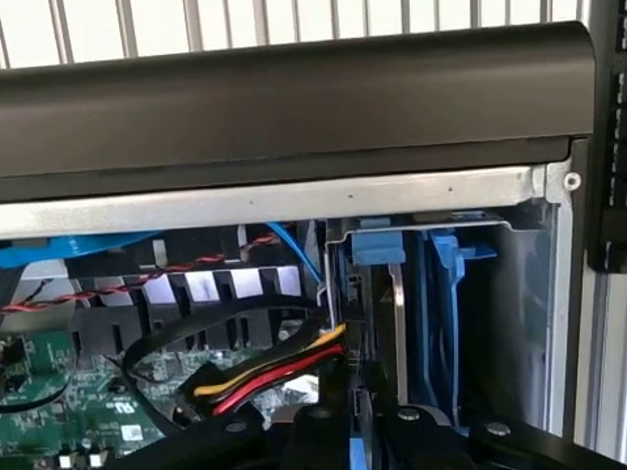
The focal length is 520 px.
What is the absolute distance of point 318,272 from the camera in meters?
0.22

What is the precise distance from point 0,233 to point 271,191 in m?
0.08

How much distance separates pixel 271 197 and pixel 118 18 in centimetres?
22.3

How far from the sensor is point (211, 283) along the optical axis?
0.760 ft

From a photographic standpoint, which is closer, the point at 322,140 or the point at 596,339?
the point at 322,140

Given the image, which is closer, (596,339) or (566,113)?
(566,113)

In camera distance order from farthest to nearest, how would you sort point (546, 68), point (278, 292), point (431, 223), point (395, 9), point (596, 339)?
point (596, 339)
point (395, 9)
point (278, 292)
point (431, 223)
point (546, 68)

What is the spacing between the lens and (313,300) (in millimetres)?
230

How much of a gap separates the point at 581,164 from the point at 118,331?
0.21 metres

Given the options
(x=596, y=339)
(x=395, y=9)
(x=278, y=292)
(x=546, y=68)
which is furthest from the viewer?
(x=596, y=339)

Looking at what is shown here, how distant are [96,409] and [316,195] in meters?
0.28

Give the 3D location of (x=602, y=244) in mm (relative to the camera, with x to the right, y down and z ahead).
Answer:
(172, 5, 303)

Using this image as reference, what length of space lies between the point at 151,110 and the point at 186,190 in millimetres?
24

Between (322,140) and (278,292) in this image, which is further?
(278,292)

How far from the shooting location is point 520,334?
194mm

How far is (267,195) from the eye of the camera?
0.15 m

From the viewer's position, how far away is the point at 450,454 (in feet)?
0.29

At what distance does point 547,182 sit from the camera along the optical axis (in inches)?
5.66

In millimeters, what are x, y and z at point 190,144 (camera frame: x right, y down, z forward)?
(-34, -25, 143)

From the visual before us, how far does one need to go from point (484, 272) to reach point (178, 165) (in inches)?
5.25

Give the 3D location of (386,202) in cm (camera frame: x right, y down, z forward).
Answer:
(2.1, -0.9, 14.6)

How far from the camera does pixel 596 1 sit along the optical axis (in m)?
0.29

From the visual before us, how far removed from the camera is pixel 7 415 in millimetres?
349
